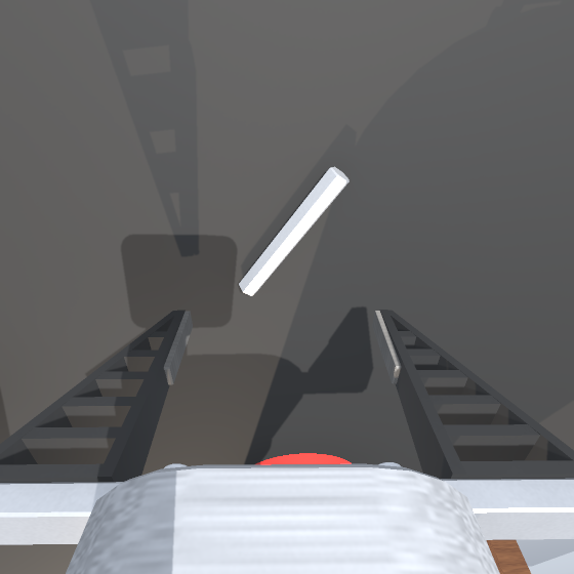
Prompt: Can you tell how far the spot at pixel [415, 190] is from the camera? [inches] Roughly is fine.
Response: 4 in.

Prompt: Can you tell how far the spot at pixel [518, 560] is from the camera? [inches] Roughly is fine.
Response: 77 in.

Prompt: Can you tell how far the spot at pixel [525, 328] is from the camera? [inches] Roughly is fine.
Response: 6 in.

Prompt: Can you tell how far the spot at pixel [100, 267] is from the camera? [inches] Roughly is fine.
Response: 5 in.

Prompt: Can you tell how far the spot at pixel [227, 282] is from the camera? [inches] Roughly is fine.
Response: 5 in.

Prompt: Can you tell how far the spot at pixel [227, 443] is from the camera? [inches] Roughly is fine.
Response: 8 in.

